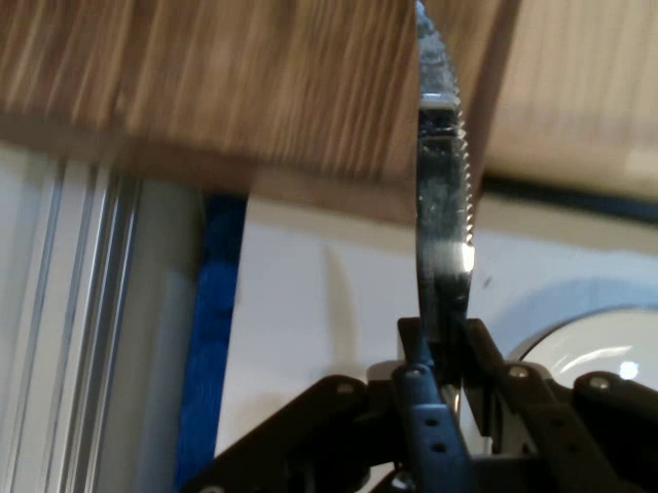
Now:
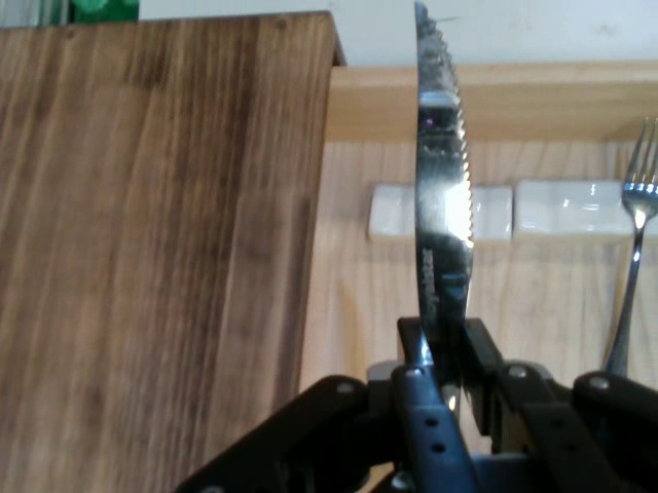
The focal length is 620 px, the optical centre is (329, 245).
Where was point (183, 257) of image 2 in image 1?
out of view
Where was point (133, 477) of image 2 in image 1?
[321, 88]
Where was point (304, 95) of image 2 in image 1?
out of view
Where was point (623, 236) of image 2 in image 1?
out of view
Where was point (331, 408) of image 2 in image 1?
on the gripper
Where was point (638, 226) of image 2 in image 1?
out of view
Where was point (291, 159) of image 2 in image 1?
out of view
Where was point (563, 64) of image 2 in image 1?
out of view
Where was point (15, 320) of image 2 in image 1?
out of view
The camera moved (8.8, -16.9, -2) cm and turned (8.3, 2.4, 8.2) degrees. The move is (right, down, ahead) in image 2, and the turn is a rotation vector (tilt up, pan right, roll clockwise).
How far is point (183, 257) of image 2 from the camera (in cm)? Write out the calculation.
Same point in image 1: out of view, so can't triangulate
Depth by eye ≈ 39.6 cm
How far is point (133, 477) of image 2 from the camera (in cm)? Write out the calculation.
Same point in image 1: (321, 88)
Lens distortion: small
With the camera's turn undone = (321, 88) rotated by (-8.3, -2.4, -8.2) degrees = (280, 185)
Parallax in y = 185 − 477 = -292 px
Pixels from centre = 185 − 245 = -60 px
Depth = (focal length × move down − pixels from centre × move ahead) / parallax = (620 × (-16.9) − (-60) × (-2)) / (-292) = (-10478 − 120) / (-292) = -10598 / (-292) = 36.3 cm
